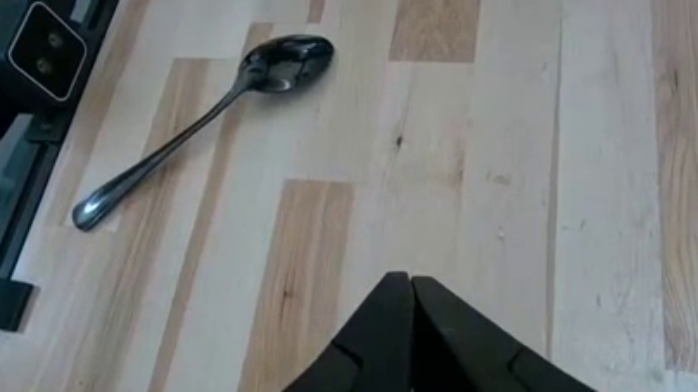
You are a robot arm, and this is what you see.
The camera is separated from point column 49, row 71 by 31.5 centimeters.
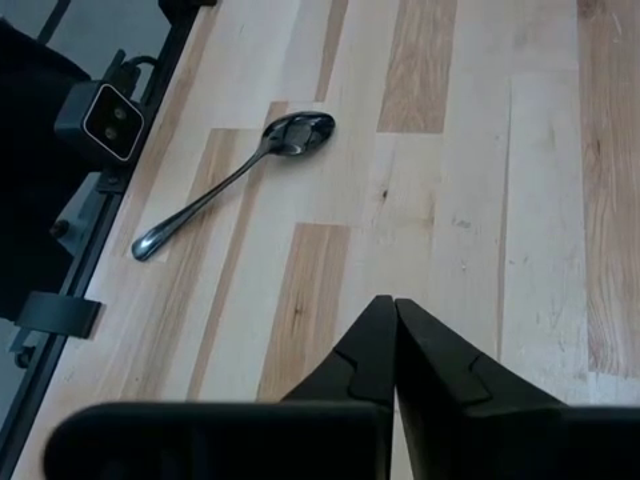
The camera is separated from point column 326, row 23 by 35.9 centimeters.
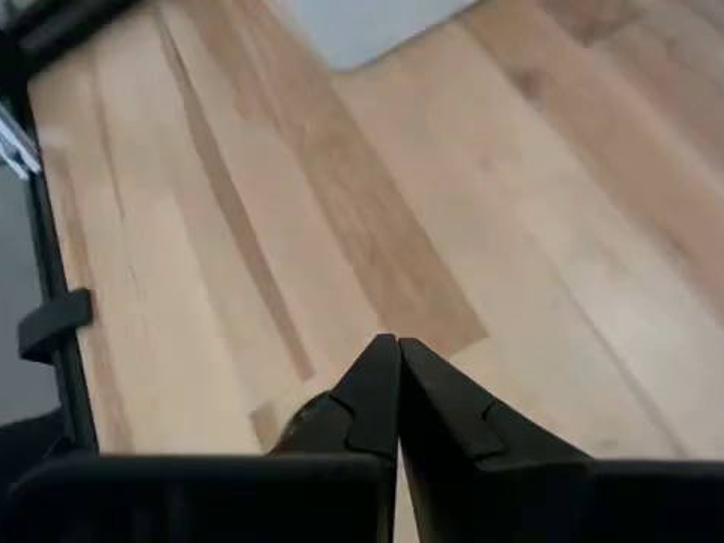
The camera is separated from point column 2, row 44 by 41.2 centimeters.
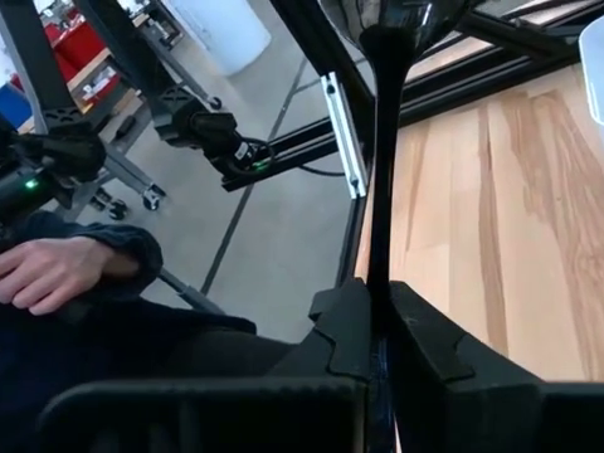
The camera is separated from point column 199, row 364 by 76.3 centimeters.
